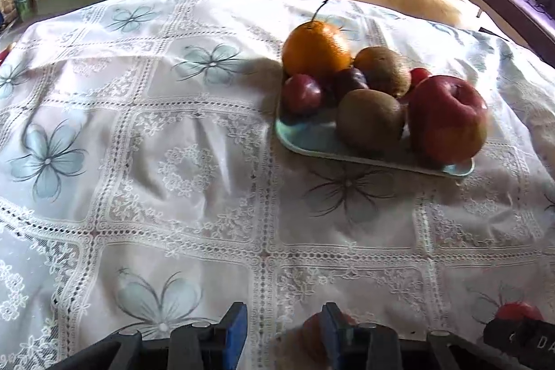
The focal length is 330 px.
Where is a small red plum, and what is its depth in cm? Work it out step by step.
Position in the image: (301, 92)
Opposite edges: (281, 95), (323, 95)
Span in the image = 323 − 281 = 42 px
Actual span ≈ 3.6 cm
Depth = focal length × actual span / span in the image = 330 × 3.6 / 42 = 28.3 cm
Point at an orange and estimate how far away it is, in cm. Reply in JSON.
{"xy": [317, 48], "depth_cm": 26.7}
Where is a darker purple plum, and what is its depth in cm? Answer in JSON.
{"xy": [348, 79], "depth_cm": 27.1}
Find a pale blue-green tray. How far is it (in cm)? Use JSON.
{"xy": [309, 140], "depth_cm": 27.2}
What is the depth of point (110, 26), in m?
0.34
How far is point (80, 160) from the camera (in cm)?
24.2
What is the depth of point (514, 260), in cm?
25.4
